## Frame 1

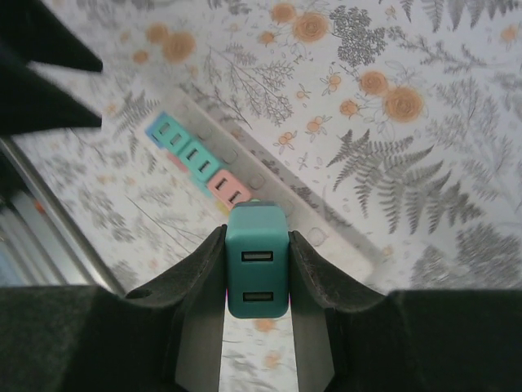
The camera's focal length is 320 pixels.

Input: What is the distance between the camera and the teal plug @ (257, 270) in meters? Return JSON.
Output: {"answer_m": 0.127}
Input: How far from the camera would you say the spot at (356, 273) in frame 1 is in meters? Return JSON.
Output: {"answer_m": 0.298}
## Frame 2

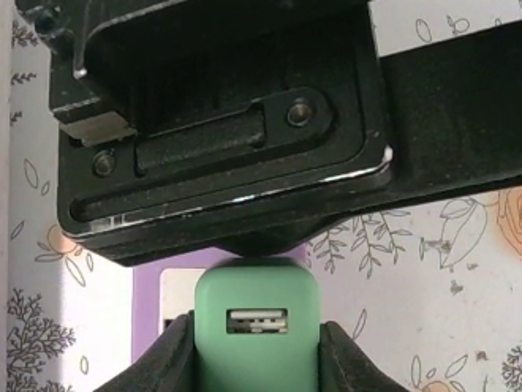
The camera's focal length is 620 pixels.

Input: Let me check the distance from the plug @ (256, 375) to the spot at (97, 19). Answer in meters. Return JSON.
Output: {"answer_m": 0.075}
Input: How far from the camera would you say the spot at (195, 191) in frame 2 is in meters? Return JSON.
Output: {"answer_m": 0.088}
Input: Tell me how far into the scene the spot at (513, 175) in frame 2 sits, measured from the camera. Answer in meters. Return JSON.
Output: {"answer_m": 0.079}
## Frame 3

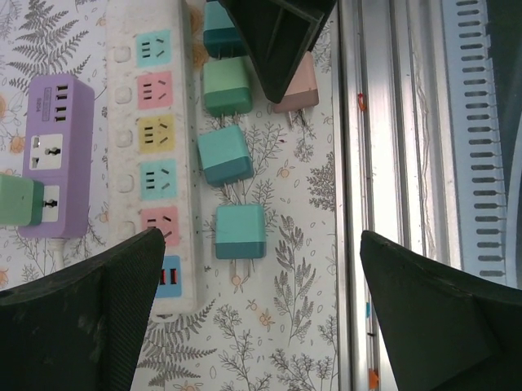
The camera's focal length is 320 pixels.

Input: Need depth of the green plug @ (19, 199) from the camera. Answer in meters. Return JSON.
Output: {"answer_m": 0.266}
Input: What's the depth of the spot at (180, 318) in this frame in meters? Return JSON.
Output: {"answer_m": 0.292}
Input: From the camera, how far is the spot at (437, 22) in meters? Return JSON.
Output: {"answer_m": 0.293}
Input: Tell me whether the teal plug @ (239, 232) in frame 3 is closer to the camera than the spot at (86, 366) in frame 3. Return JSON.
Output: {"answer": false}
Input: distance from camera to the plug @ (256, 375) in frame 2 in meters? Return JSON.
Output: {"answer_m": 0.123}
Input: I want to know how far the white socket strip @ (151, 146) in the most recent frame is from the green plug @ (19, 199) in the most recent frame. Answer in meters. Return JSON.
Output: {"answer_m": 0.117}
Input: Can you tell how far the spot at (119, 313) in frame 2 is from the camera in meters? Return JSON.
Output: {"answer_m": 0.197}
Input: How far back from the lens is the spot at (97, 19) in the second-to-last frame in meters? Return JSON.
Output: {"answer_m": 0.079}
